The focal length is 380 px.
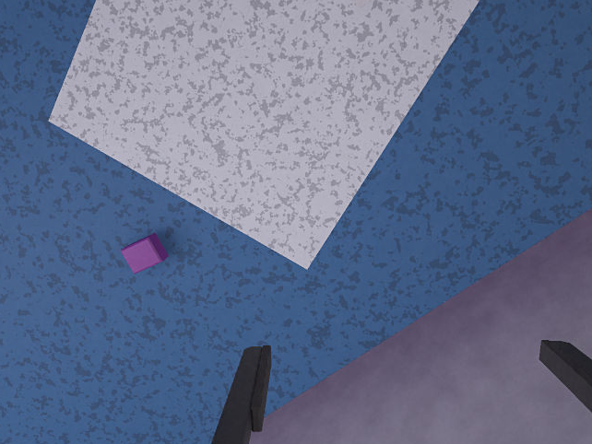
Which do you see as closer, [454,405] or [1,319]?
[1,319]

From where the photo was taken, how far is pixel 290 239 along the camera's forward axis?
38.4cm

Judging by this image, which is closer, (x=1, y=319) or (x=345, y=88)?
(x=345, y=88)

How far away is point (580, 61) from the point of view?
0.320 m

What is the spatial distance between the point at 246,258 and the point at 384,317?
15.6 cm

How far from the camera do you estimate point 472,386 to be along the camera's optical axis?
0.556m

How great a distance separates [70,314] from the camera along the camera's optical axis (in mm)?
428

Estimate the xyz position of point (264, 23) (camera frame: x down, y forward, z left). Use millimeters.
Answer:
(-175, 333, 28)

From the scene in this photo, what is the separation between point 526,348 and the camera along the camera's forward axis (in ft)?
1.788

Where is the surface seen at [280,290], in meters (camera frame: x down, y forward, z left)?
(0.071, 0.400, 0.015)

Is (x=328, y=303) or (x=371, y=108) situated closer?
(x=371, y=108)

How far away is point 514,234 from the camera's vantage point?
364 millimetres

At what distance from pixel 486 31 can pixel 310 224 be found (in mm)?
230

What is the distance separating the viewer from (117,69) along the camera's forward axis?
1.161ft

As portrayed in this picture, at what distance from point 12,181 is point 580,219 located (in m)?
0.859

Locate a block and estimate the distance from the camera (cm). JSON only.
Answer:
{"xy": [145, 253], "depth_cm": 38.1}

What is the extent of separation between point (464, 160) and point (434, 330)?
0.460 metres

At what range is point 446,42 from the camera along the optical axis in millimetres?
325
